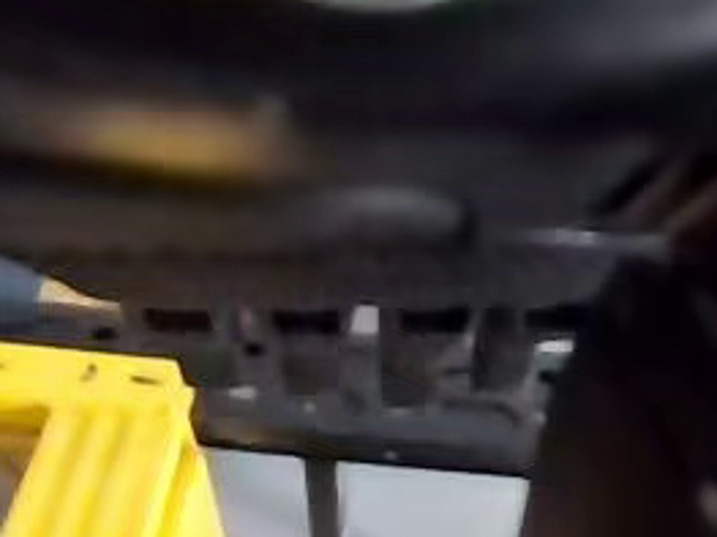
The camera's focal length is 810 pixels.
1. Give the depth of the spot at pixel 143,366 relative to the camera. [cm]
about 29.2 centimetres
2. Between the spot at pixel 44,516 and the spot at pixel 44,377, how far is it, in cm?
about 5.7 centimetres
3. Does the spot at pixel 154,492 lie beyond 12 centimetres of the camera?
yep
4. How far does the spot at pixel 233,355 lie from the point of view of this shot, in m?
about 0.095 metres
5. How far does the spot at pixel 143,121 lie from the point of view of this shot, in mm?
about 48 millimetres
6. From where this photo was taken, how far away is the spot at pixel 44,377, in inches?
about 11.3 inches
